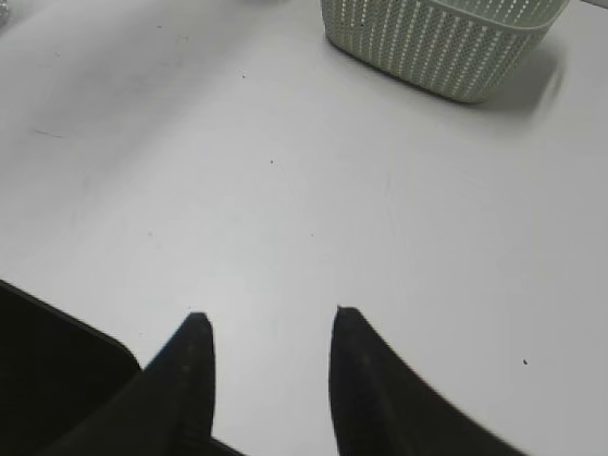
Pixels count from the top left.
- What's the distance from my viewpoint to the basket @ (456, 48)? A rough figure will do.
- about 0.43 metres
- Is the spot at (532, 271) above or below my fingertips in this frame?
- above
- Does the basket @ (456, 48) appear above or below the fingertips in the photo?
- above
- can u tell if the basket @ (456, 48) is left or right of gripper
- right
